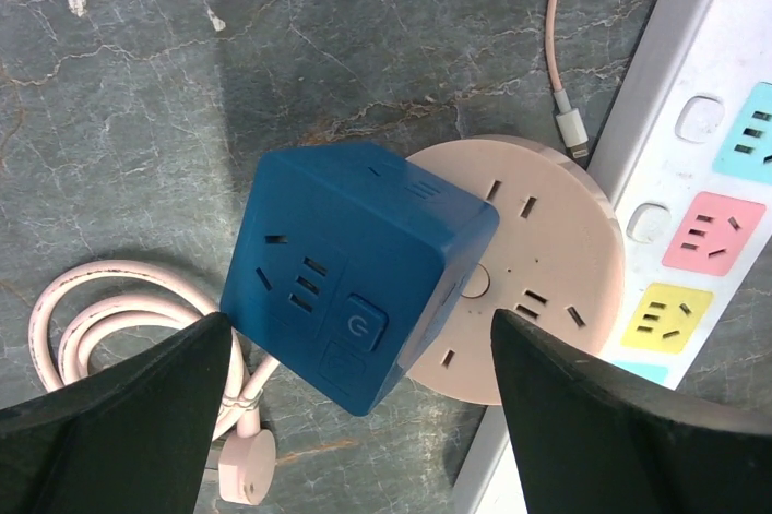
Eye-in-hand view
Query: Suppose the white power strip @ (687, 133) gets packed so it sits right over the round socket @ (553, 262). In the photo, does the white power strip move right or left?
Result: left
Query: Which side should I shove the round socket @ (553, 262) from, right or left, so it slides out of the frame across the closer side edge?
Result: left
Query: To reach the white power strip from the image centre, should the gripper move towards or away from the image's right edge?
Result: towards
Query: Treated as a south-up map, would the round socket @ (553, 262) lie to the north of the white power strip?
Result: yes
